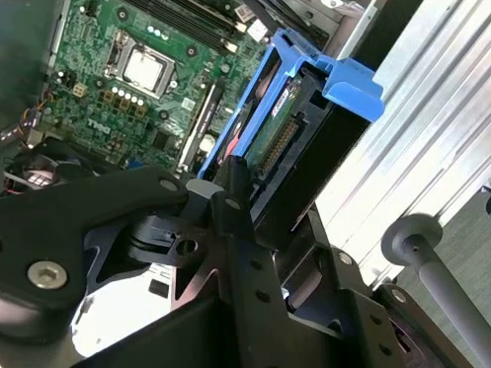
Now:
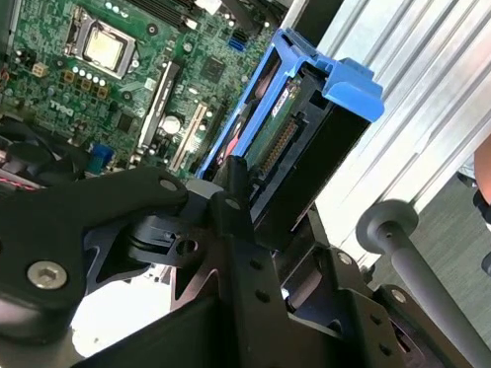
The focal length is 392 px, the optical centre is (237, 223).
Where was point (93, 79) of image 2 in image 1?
[131, 99]
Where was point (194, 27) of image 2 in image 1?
[234, 50]
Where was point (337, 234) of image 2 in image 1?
[360, 247]
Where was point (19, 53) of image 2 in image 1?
[61, 74]
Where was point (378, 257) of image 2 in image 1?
[402, 268]
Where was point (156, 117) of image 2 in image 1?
[197, 139]
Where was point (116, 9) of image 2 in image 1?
[157, 32]
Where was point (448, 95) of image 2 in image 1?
[476, 113]
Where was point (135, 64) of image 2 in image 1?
[173, 84]
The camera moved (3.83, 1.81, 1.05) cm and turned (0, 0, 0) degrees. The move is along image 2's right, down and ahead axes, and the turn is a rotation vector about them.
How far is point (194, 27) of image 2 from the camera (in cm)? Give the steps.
In image 1: (234, 50)
Lens distortion: small
Without the rotation = (234, 50) rotated by (0, 0, 0) degrees = (234, 50)
Disparity in x = 234 - 194 = 40 px
Pixels from centre = 234 - 237 = -3 px
Depth = (focal length * move right - pixels from centre * move ahead) / disparity = (392 * 3.83 - (-3) * 1.05) / 40 = (1501.36 - (-3.15)) / 40 = 1504.51 / 40 = 37.6 cm
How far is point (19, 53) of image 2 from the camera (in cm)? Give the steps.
In image 1: (61, 74)
Lens distortion: small
Without the rotation = (61, 74) rotated by (0, 0, 0) degrees = (61, 74)
Disparity in x = 61 - 19 = 42 px
Pixels from centre = 61 - 237 = -176 px
Depth = (focal length * move right - pixels from centre * move ahead) / disparity = (392 * 3.83 - (-176) * 1.05) / 42 = (1501.36 - (-184.8)) / 42 = 1686.16 / 42 = 40.1 cm
